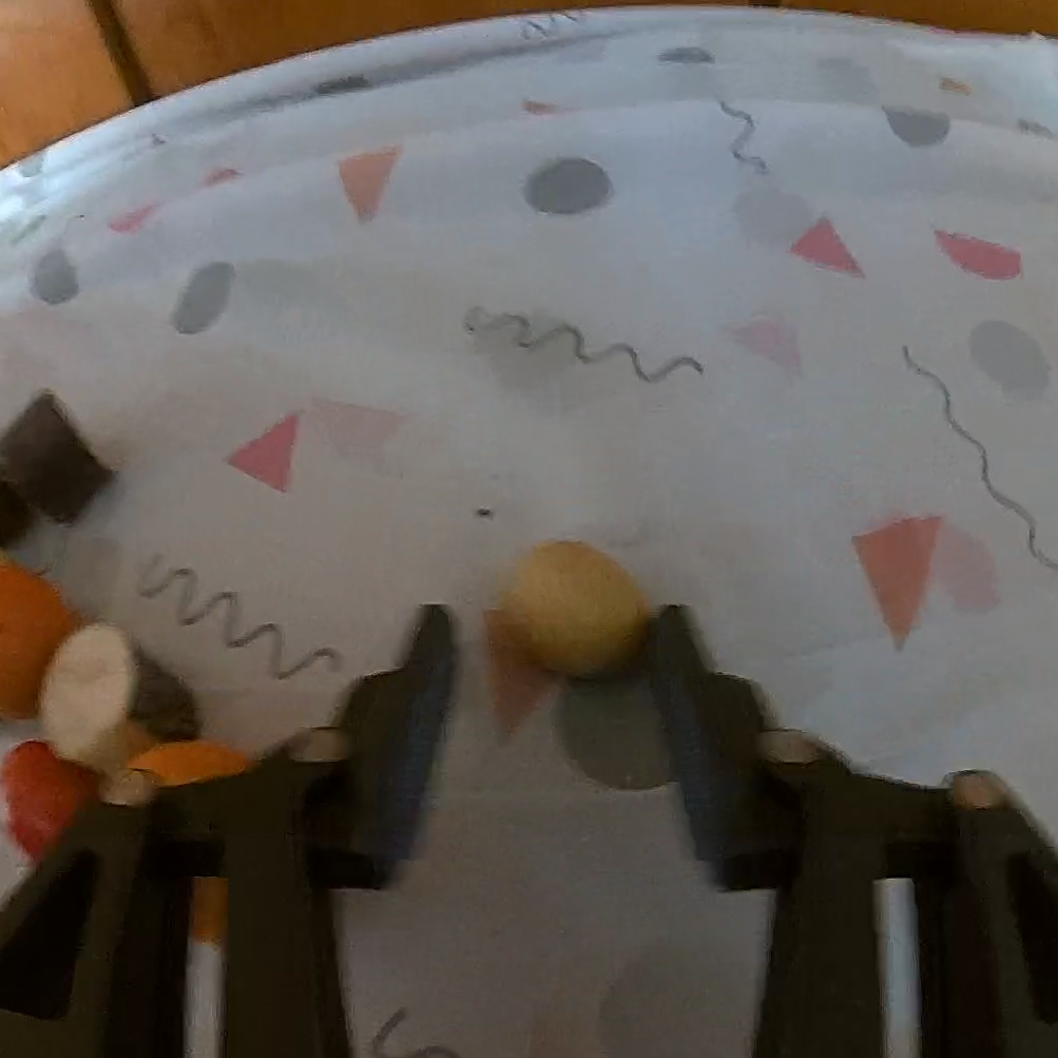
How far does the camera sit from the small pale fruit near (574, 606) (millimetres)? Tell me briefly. The distance between the lens and the small pale fruit near (574, 606) is 115 millimetres.
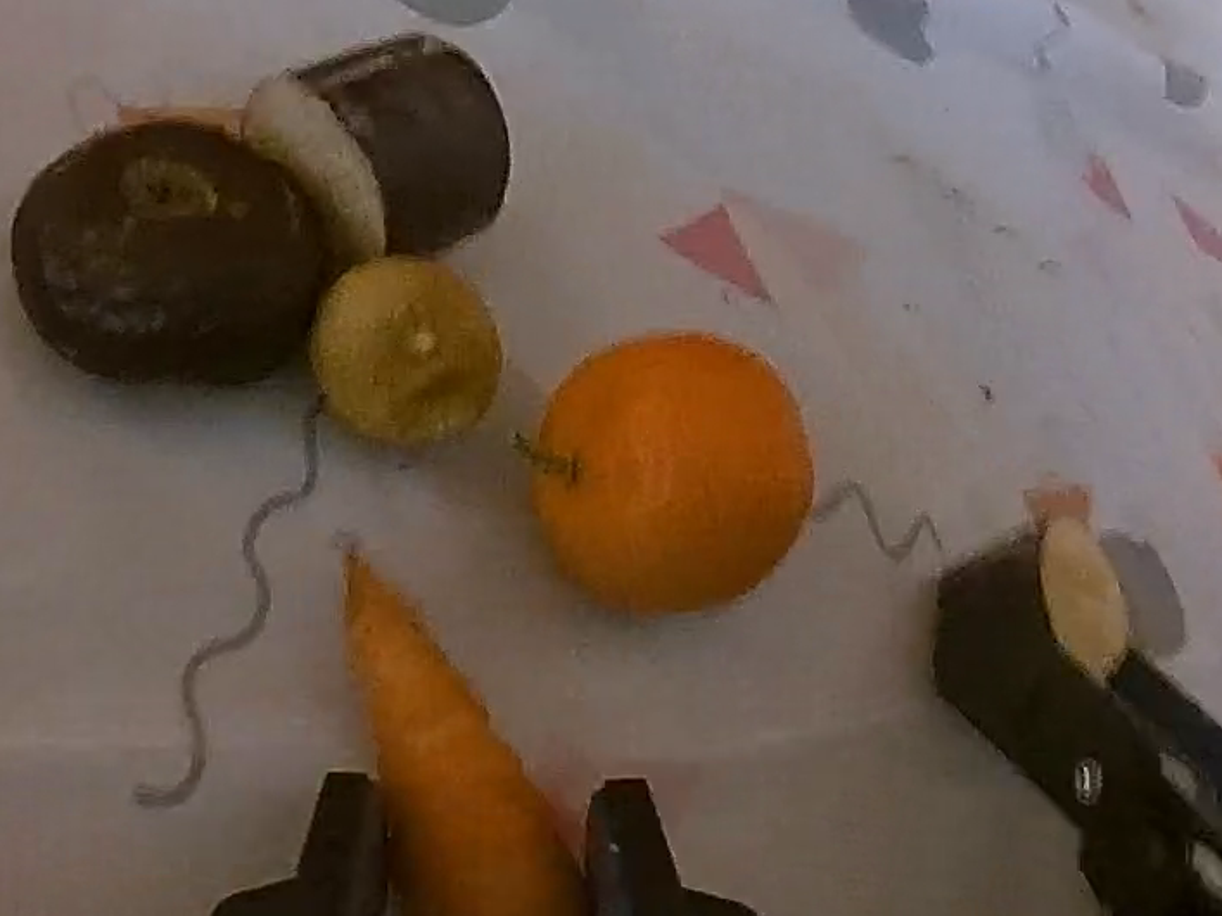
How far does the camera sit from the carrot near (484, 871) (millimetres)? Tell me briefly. The distance between the lens and the carrot near (484, 871) is 111 millimetres.
